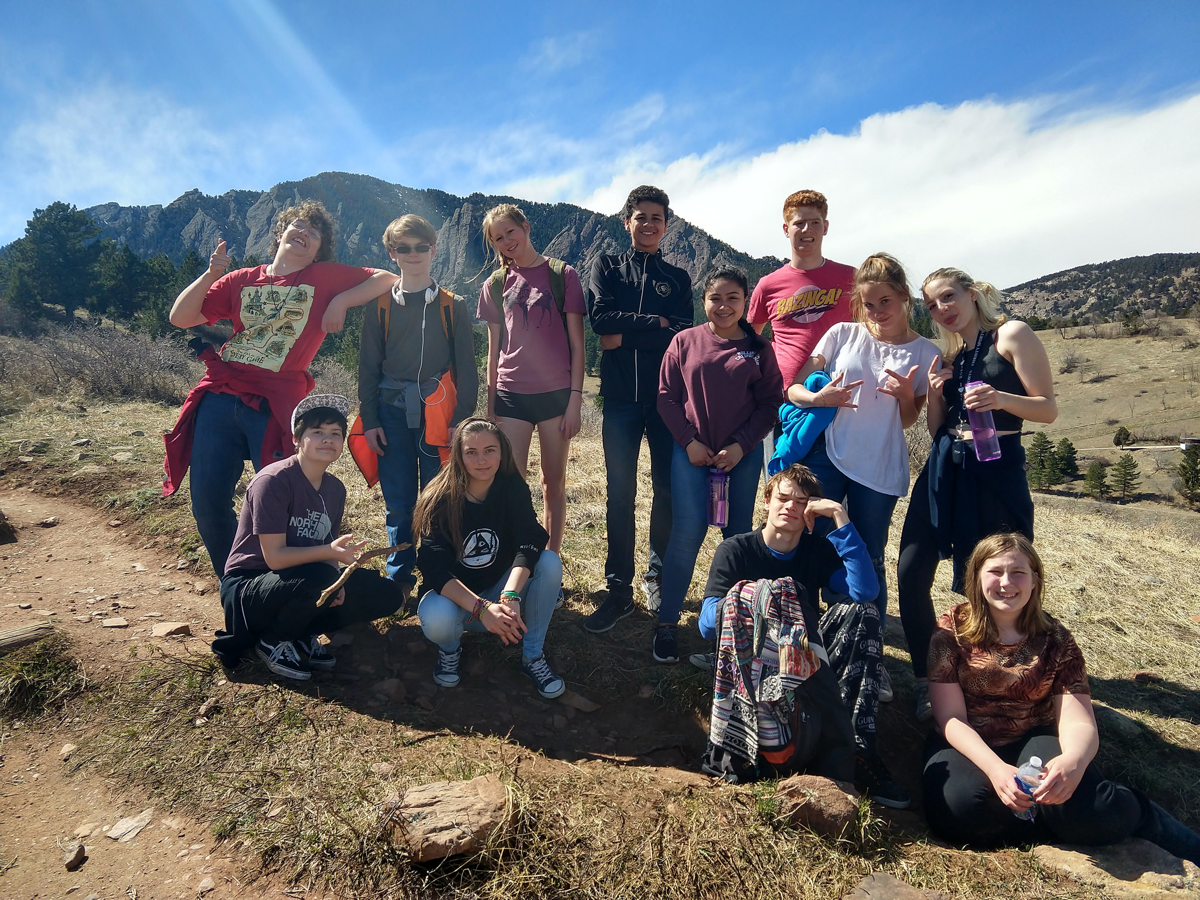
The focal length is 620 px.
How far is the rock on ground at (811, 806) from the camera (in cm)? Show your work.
Edge pixels: (775, 792), (857, 815)
Physical size ≈ 31.6 cm
Apparent size = √((857 − 775)² + (815 − 792)²) = 85 px
Depth = focal length × physical size ÷ apparent size = 620 × 31.6 ÷ 85 = 230.5 cm
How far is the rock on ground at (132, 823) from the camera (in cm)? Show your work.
Edge pixels: (114, 839), (148, 809)
Physical size ≈ 17.1 cm
Apparent size = √((148 − 114)² + (839 − 809)²) = 45 px
Depth = focal length × physical size ÷ apparent size = 620 × 17.1 ÷ 45 = 235.6 cm
